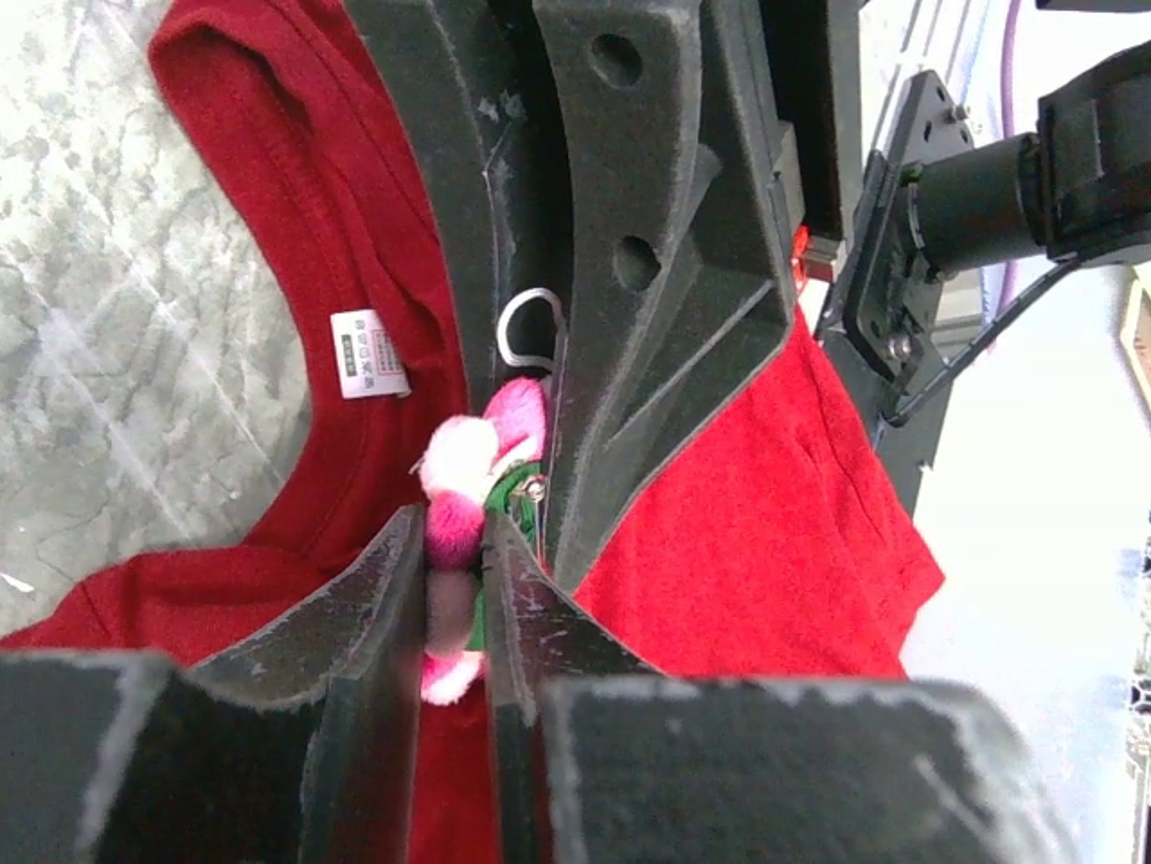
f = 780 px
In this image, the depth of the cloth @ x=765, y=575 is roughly 334 millimeters.
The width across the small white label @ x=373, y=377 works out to 17 millimeters.
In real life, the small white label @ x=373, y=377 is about 25 millimeters long.
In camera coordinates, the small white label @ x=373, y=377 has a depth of 225 millimeters.
